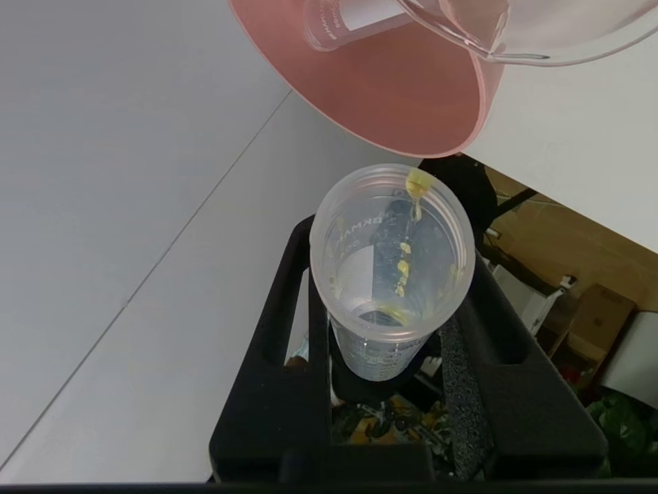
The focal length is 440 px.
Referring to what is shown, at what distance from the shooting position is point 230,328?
54.9 centimetres

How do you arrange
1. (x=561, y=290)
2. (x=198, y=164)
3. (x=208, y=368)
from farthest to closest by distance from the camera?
(x=561, y=290) → (x=208, y=368) → (x=198, y=164)

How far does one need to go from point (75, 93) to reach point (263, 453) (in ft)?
0.887

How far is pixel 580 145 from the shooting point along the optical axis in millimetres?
280

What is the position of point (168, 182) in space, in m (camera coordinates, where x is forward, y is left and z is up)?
(0.364, 0.131, 0.053)

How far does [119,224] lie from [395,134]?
0.734ft

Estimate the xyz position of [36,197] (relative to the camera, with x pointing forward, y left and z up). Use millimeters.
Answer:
(278, 181, 31)

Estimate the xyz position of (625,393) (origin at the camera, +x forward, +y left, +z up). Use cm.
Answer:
(201.6, -138.9, -68.5)

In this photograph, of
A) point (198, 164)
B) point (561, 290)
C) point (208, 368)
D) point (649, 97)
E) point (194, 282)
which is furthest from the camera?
point (561, 290)

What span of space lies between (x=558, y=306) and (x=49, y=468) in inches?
100.80

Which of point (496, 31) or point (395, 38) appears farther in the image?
point (395, 38)

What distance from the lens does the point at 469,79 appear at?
231 mm

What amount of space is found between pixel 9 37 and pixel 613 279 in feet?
7.721

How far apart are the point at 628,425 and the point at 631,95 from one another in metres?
2.289

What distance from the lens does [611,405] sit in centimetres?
201.8

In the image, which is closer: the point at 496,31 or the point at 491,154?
the point at 496,31

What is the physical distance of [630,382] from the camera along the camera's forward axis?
201.7cm

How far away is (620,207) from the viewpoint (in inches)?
12.14

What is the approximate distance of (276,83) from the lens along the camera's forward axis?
410 mm

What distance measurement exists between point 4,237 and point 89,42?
0.129m

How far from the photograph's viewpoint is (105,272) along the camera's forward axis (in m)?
0.359

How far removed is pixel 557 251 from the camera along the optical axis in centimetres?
211.3

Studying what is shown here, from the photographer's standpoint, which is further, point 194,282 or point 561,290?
point 561,290
